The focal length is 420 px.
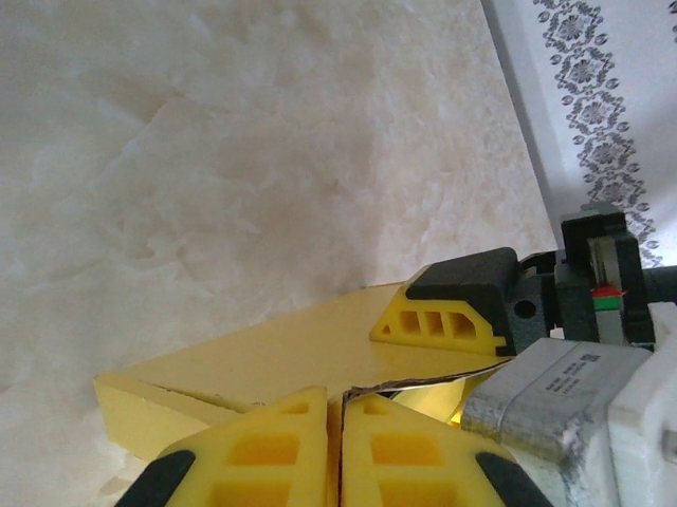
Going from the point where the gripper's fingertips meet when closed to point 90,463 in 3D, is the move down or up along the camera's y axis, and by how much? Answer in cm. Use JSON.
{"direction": "down", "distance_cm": 6.4}

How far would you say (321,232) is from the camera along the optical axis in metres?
0.309

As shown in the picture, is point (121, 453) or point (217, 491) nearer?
point (217, 491)

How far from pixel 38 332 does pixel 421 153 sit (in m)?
0.341

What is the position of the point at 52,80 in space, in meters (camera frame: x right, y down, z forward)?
(-0.138, -0.087, 0.203)

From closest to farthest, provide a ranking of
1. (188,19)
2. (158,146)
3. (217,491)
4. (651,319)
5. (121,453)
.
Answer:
(217,491)
(651,319)
(121,453)
(158,146)
(188,19)

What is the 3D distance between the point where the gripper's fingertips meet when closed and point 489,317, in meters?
0.070

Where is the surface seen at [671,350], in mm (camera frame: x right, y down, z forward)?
(69, 19, 84)

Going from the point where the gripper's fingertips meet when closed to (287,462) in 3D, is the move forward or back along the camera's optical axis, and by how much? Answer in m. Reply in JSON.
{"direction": "back", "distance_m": 0.022}

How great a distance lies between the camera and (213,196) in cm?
25.4

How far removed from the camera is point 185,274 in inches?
9.33

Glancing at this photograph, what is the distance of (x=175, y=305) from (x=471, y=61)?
45.6 centimetres

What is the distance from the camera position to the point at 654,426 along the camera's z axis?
2.73 inches

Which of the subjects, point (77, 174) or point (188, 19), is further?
point (188, 19)

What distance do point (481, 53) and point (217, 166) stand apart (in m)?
0.423

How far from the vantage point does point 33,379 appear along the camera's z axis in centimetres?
18.5

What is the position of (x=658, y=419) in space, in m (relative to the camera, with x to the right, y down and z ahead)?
(0.056, 0.028, 0.071)

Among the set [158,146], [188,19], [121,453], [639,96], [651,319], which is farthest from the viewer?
[639,96]

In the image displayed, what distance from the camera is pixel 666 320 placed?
106mm

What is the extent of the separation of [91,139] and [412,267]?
0.870 ft

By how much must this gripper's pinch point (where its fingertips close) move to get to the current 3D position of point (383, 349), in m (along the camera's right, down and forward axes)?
(0.020, 0.002, 0.071)

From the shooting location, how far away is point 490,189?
49.4cm

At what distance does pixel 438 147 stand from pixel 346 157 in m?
0.139

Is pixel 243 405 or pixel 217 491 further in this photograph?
pixel 243 405

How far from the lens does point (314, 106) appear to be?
1.048 ft

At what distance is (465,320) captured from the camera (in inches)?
5.99

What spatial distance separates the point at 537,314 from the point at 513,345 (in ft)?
0.044
